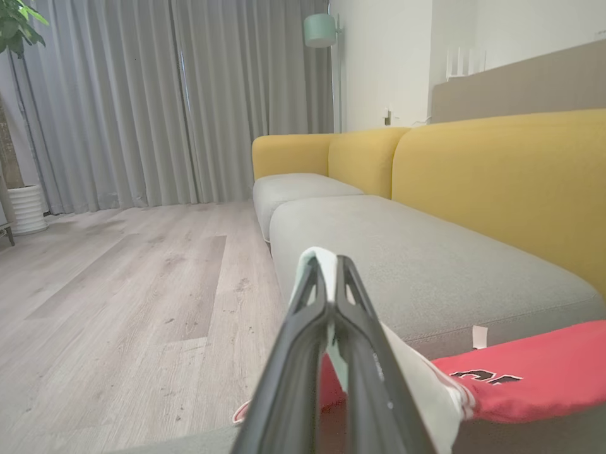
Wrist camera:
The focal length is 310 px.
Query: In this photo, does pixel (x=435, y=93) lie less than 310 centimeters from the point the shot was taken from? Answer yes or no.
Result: yes
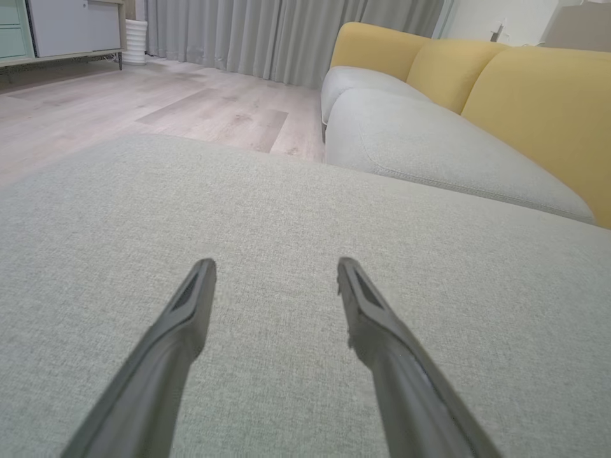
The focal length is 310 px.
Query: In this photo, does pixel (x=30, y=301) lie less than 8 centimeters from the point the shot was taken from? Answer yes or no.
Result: no
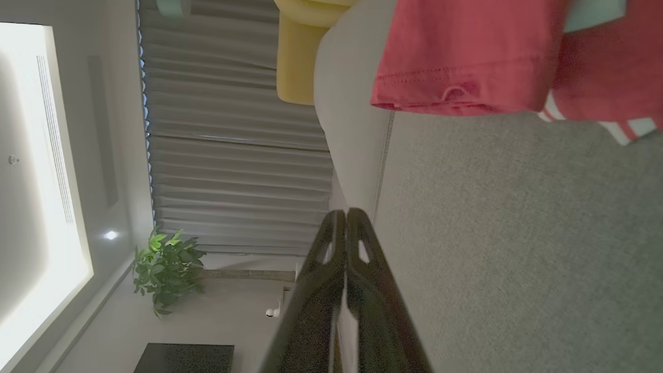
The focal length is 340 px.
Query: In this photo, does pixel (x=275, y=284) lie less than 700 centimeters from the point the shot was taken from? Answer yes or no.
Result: yes
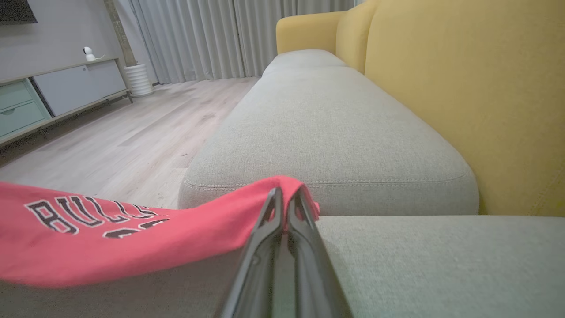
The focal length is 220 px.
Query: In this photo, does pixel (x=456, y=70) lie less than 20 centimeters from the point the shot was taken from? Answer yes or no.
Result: no
